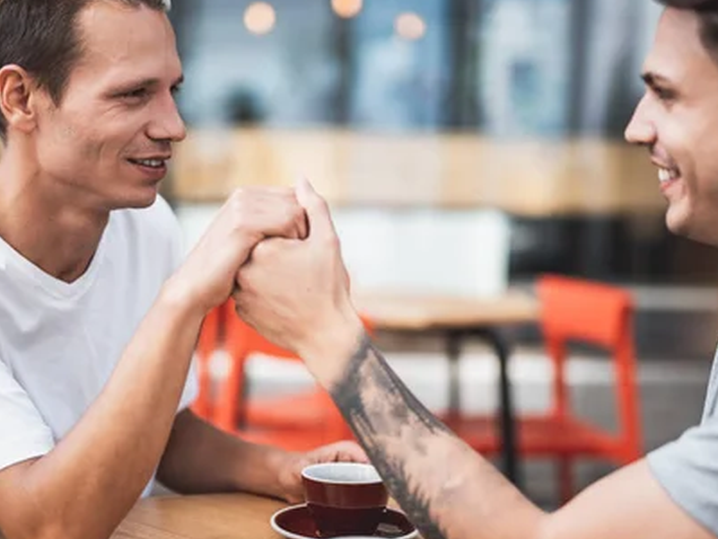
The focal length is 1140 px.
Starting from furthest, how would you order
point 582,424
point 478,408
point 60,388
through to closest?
point 478,408 > point 582,424 > point 60,388

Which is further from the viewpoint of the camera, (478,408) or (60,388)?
(478,408)

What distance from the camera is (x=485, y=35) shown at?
21.7 ft

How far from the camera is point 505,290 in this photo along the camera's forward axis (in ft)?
22.2

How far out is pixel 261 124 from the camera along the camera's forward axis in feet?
22.0

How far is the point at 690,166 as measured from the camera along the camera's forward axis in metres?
1.21

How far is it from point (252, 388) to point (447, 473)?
546 cm

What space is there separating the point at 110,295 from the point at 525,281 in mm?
5203

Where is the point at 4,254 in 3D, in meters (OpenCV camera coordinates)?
(-0.51, -0.02, 1.62)

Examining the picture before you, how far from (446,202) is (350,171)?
1.96ft

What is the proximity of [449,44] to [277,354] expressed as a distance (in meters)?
3.57

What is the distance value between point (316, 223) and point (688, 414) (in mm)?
4989

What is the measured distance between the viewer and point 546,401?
647 centimetres

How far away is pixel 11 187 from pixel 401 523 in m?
0.76

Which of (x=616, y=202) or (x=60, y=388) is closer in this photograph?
(x=60, y=388)

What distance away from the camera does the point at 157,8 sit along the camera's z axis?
1745mm

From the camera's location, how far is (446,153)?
676 centimetres

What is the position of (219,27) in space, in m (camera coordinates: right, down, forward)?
(-0.81, -1.41, 6.61)

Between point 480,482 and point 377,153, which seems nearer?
point 480,482

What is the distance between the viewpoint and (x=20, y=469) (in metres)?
1.36

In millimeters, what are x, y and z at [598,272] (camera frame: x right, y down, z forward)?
(1432, 16, 6849)

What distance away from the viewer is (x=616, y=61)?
21.8 ft

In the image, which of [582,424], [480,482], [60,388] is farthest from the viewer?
[582,424]
